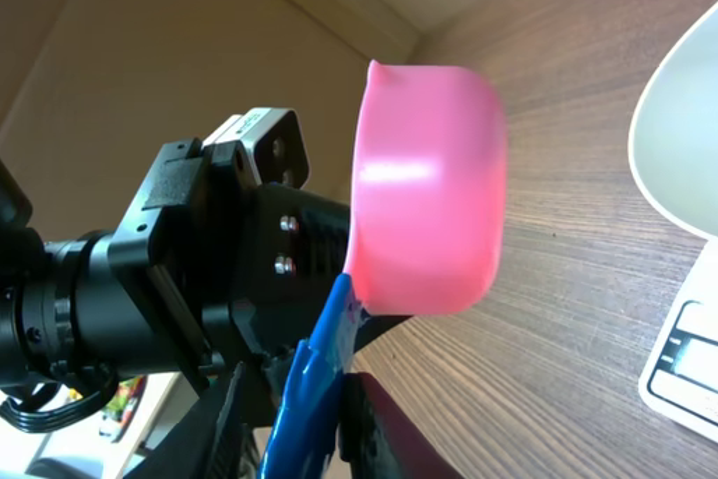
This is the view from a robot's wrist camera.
move to the pink scoop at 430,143 in tool frame = Right by 0.032 metres, up by 0.045 metres, forward by 0.034 metres.
end effector centering move for the scale at 687,138 = Right by 0.196 metres, up by 0.018 metres.
